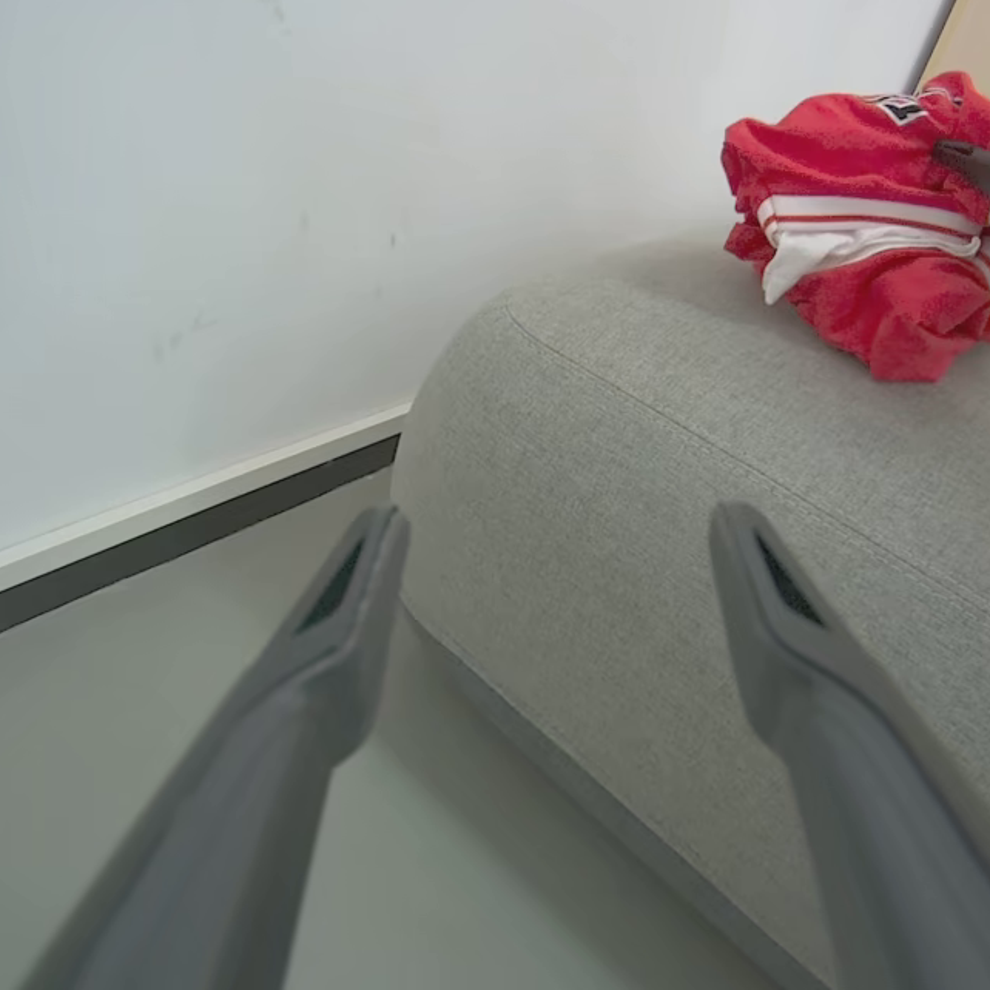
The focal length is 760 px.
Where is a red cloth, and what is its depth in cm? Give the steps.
Pixel: (884, 236)
Endpoints: (891, 96), (906, 379)
Size in pixels = sqrt((906 - 891)**2 + (379 - 96)**2) = 283 px
Physical size ~ 15.0 cm
Depth = focal length * physical size / size in pixels = 760 * 15.0 / 283 = 40.3 cm
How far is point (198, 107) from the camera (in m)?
0.468
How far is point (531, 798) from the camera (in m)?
0.547
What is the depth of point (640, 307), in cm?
43.7
